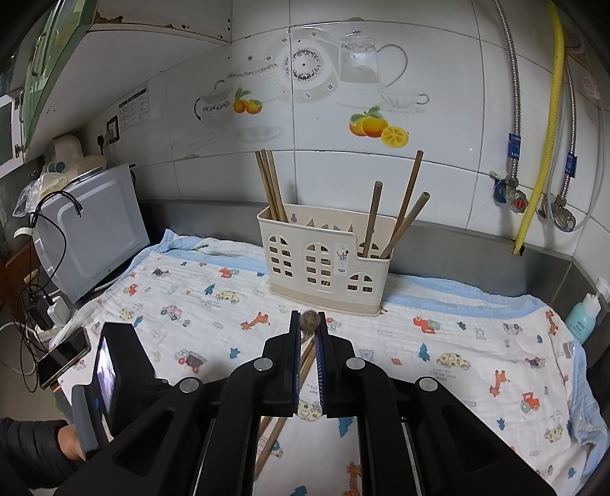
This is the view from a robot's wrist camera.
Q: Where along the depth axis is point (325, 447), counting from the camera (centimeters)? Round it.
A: I'd say 18 centimeters.
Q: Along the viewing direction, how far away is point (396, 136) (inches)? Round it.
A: 13 inches or so.
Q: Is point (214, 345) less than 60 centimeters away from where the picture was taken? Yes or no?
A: yes
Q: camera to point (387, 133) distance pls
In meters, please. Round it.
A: 0.34 meters, roughly.
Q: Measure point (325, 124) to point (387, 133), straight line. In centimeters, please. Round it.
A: Straight line: 11 centimeters.
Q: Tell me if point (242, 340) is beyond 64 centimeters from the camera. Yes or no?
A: no
